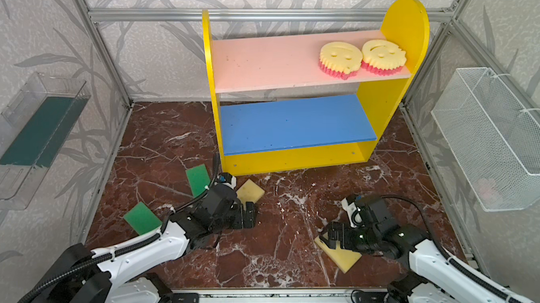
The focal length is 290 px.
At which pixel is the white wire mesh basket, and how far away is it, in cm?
(507, 157), 64.3 cm
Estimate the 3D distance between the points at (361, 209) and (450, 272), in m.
0.210
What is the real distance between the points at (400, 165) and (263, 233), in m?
0.546
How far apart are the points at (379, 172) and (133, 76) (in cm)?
100.4
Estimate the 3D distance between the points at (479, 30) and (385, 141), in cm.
45.1
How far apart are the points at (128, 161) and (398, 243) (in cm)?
87.9
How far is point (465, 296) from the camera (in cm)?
49.4
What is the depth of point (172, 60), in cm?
112.7
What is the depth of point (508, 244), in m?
0.789
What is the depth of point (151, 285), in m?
0.647
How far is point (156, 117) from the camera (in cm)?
118.4
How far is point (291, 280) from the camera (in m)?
0.800
